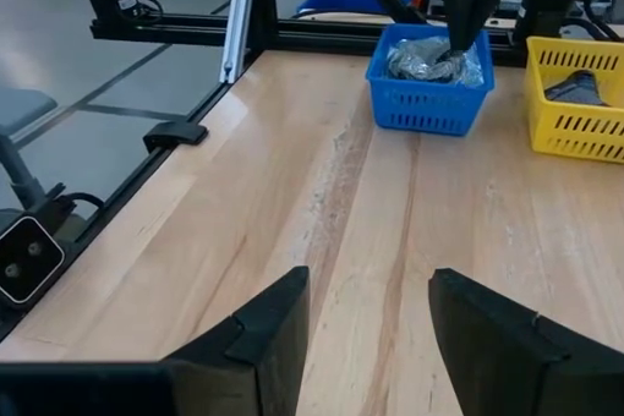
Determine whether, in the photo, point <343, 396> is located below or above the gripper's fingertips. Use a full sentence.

In the photo, point <343, 396> is below the gripper's fingertips.

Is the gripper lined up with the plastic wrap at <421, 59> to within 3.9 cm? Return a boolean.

false

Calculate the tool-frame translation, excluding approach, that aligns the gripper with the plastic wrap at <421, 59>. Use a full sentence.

It's 7.8 cm to the right and 5.8 cm up in the gripper's frame.

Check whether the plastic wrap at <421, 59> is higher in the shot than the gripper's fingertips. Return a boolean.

True.

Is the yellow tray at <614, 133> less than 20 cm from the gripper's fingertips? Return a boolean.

false

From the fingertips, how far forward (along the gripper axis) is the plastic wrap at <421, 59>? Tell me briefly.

I'd say 32.9 cm.

